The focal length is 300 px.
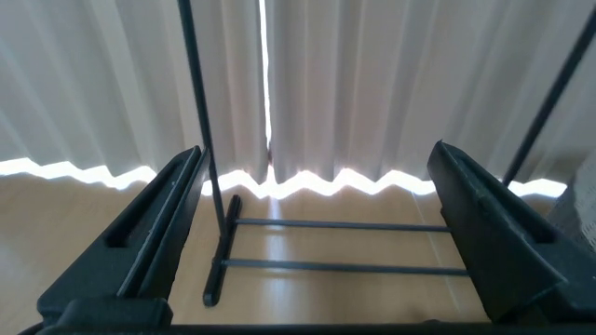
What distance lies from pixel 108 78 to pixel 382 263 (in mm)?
1003

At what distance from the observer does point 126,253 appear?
4.88 inches

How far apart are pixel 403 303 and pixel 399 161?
1.594 ft

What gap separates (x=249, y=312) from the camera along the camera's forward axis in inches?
29.64

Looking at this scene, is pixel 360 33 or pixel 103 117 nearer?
pixel 360 33

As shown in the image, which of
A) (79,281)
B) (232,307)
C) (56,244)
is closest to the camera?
(79,281)

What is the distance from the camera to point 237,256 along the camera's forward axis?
2.892ft

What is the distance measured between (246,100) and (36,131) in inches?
31.26

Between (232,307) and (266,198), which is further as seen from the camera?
(266,198)

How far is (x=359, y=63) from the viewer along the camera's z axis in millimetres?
872

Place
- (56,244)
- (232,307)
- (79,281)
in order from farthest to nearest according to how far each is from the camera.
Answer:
(56,244) > (232,307) > (79,281)

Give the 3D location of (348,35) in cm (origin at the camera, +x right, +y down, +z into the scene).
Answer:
(15.2, -35.1, 82.2)

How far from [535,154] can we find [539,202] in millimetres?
186

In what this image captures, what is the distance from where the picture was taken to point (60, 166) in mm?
1175

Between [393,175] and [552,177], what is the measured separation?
563 millimetres

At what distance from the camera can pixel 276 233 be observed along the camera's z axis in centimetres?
94.9

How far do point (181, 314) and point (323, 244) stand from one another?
42.9 cm

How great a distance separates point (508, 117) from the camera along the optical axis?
93.0cm

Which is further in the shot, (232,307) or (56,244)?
(56,244)

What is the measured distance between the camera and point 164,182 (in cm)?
16.9

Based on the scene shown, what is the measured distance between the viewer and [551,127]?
946mm

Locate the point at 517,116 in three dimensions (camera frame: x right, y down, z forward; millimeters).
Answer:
(698, -149, 928)

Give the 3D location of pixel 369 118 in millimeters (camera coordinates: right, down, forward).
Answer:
(243, -148, 963)
